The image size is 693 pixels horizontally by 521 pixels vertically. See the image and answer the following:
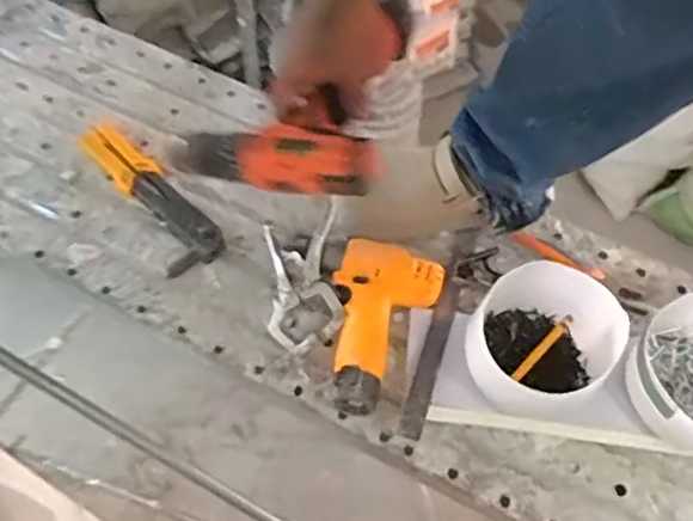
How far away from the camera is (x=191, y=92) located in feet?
3.224

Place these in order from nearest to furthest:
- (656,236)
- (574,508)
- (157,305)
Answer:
(574,508) → (157,305) → (656,236)

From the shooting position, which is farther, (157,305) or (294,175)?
(157,305)

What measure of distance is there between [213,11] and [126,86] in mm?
1388

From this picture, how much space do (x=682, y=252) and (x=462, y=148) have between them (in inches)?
75.96

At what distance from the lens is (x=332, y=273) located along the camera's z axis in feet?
2.558

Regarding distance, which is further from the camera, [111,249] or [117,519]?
[117,519]

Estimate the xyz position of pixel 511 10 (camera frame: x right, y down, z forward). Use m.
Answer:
(0.670, -1.014, 2.740)

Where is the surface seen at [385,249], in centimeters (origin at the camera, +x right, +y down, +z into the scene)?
(4.6, -1.3, 79.6)

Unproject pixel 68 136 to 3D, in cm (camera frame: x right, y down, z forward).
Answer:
(-37.9, -16.9, 92.3)

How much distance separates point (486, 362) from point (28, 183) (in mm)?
616

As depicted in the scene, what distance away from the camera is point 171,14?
2.179 meters

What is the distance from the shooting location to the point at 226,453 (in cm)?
195.7

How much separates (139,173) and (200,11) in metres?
1.552

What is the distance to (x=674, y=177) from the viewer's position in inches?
93.72

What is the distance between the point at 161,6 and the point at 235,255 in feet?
4.980

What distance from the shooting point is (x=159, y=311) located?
2.588ft

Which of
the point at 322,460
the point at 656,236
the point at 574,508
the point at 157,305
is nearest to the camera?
the point at 574,508

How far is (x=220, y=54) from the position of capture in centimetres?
226.9

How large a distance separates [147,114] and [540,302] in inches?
23.40

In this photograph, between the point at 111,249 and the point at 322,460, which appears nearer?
the point at 111,249

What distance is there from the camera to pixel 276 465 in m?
1.929

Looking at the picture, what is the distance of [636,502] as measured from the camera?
27.20 inches
